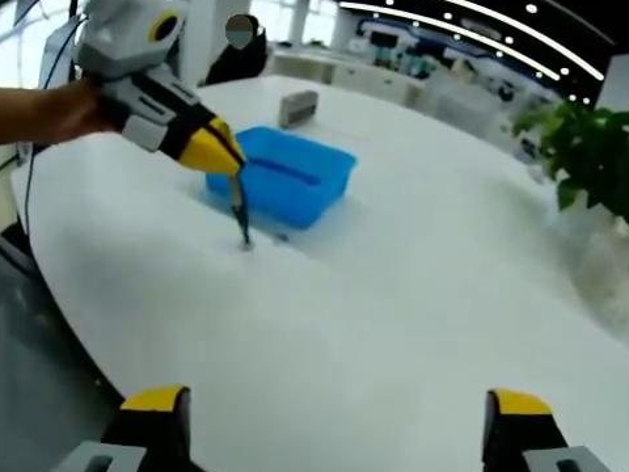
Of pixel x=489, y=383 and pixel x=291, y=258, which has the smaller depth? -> I'd say pixel x=489, y=383.
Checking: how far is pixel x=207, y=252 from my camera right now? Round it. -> It's 0.26 m away.
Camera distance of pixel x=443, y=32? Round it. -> About 3.63 m.
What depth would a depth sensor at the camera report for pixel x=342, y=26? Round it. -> 4.10 m from the camera.
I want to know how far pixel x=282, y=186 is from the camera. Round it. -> 0.29 m from the camera.
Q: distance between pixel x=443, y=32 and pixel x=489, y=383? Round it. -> ~5.62 m
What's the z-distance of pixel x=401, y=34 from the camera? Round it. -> Pixel x=401, y=34 sits about 3.92 m away.
